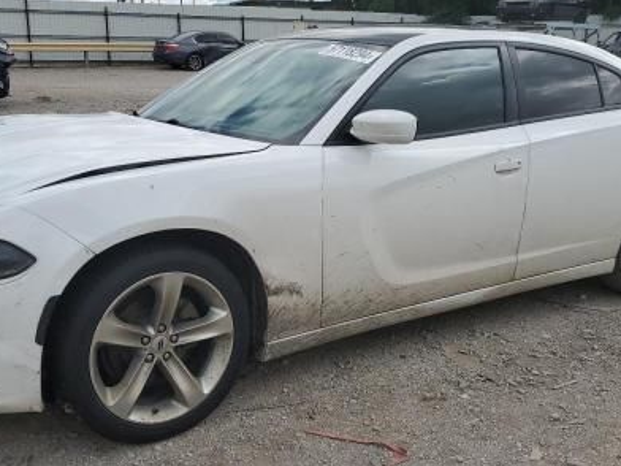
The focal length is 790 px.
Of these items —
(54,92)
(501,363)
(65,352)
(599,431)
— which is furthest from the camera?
(54,92)

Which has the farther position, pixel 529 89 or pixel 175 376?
pixel 529 89

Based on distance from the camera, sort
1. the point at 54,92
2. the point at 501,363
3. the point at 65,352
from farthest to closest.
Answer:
the point at 54,92, the point at 501,363, the point at 65,352

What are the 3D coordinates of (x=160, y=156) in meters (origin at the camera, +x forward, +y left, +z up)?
(2.97, 0.57, 0.29)

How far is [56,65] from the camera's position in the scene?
93.6 feet

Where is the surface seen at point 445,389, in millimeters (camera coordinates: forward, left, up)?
(3476, -597, -688)

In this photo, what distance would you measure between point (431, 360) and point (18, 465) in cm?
190

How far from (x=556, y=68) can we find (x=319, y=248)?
6.14ft

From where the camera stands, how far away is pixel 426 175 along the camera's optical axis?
347 centimetres

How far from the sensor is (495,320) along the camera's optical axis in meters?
4.27

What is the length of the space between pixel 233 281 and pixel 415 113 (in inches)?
47.1

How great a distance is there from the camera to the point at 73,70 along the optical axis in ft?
87.3

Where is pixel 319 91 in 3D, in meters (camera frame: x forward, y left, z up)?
(3.47, -0.04, 0.62)

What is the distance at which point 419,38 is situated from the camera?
146 inches

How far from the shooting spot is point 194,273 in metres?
2.87

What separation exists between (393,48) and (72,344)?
196 centimetres

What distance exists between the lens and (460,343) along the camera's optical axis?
3.96m

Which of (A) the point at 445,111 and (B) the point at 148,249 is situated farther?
(A) the point at 445,111

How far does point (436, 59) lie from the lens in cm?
373

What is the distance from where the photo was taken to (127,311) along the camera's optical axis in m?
2.89

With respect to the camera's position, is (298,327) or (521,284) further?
(521,284)

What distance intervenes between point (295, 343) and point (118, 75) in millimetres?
22566

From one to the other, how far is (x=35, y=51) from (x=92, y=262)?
27.4m
